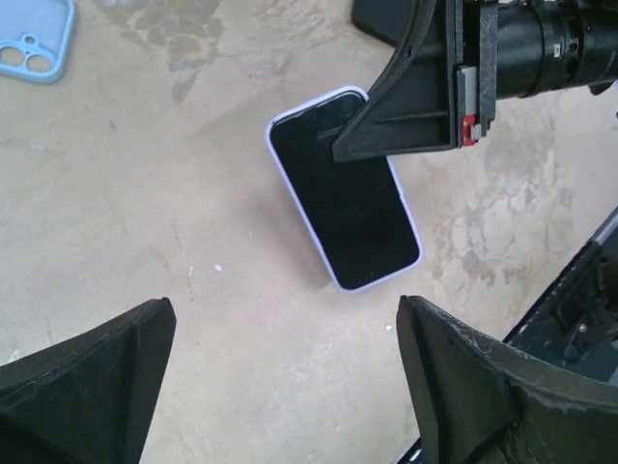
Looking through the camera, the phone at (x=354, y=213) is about 0.312 metres away.
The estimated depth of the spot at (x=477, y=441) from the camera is 0.088 metres.
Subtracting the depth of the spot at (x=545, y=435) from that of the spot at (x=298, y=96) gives 0.326 metres.
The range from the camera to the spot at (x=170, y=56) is 0.346 metres.
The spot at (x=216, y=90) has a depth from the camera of 0.357 metres.
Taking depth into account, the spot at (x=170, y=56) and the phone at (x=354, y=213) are 0.203 metres apart.
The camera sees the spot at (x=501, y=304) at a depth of 0.442 metres.
